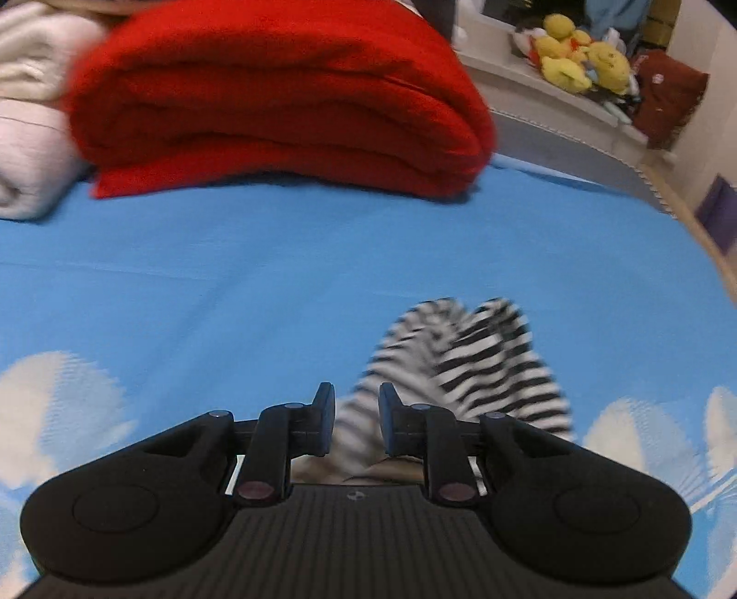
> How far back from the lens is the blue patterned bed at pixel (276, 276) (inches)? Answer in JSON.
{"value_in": 12.6}
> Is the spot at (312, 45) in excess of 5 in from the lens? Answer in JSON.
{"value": true}
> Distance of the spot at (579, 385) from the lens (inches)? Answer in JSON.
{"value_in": 11.3}
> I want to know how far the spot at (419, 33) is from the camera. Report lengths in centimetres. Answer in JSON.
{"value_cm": 31.6}
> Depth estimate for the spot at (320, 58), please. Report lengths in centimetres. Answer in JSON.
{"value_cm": 25.4}
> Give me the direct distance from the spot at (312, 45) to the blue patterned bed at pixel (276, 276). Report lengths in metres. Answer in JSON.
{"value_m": 0.227}
